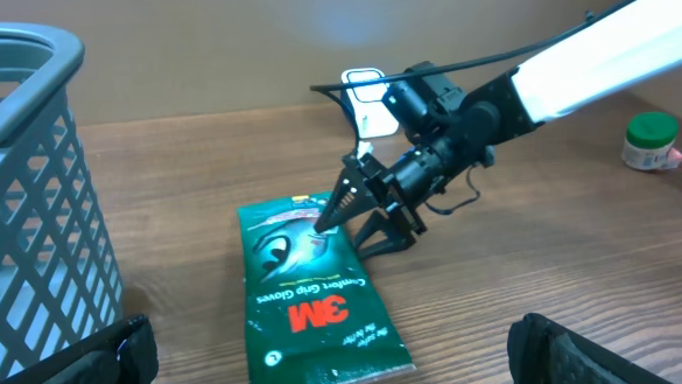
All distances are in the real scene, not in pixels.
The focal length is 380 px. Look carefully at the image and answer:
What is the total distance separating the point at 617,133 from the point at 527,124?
0.607 meters

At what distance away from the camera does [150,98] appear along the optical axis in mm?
698

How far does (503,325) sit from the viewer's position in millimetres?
424

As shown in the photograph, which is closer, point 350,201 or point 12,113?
point 12,113

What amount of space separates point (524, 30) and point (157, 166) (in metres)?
0.802

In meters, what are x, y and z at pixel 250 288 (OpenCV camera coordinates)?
(-0.094, 0.100, 0.390)

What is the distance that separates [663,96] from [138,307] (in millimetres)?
1151

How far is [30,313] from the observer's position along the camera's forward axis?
21.2 cm

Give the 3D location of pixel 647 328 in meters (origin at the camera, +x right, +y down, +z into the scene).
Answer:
(0.355, 0.158, 0.432)

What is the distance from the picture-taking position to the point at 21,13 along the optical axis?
56.5 centimetres

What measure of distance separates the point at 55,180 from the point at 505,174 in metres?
0.619

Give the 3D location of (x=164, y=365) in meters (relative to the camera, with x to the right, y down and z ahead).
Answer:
(-0.174, 0.172, 0.366)

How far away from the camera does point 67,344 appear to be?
0.258 m

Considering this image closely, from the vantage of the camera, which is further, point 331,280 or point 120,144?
point 120,144

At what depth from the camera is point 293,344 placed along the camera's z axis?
33.4 centimetres

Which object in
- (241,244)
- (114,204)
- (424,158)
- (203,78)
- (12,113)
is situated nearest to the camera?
(12,113)

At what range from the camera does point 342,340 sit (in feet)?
1.121

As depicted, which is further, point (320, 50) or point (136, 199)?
point (320, 50)

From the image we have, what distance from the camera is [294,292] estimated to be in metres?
0.383

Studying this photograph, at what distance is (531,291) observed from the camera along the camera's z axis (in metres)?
0.462

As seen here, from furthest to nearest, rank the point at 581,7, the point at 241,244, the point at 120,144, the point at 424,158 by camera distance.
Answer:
the point at 581,7 > the point at 120,144 > the point at 241,244 > the point at 424,158

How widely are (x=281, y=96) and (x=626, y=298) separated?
0.652 m

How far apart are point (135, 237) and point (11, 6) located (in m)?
0.404
